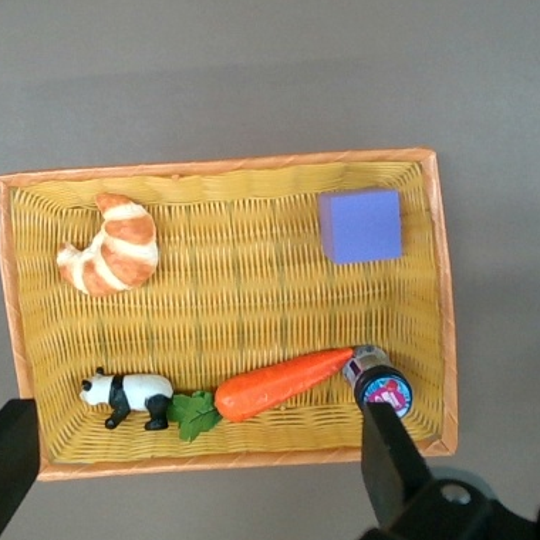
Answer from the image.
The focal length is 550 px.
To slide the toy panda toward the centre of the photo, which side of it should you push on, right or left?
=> left
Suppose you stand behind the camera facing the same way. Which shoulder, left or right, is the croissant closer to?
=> left
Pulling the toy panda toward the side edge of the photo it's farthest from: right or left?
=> right
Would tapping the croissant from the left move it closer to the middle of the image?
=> yes
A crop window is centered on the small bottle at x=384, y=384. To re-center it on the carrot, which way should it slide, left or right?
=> left
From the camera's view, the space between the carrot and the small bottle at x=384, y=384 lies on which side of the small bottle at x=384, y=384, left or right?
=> left
